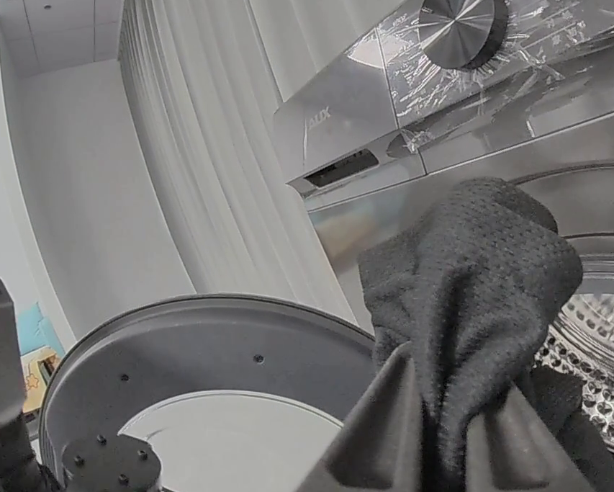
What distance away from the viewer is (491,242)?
76 mm

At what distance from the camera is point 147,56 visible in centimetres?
267.4

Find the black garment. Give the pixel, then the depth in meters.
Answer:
(476, 273), 0.075 meters

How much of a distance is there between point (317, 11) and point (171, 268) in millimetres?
3517

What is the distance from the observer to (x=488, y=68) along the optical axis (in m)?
0.181

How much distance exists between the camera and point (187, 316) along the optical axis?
1.228ft

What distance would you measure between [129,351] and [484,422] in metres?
0.374

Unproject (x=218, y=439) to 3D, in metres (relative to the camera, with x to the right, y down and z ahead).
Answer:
(-0.093, 0.188, 0.371)

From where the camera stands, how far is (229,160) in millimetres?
1798

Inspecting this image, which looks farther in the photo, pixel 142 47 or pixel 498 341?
pixel 142 47

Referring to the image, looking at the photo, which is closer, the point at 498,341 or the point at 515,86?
the point at 498,341

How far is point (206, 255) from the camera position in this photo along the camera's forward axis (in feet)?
9.637

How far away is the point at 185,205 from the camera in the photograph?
9.781 ft

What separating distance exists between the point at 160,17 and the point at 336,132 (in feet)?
7.816

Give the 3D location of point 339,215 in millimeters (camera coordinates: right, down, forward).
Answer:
(34, -32, 407)

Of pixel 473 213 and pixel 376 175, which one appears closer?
pixel 473 213

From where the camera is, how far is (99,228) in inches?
149.17
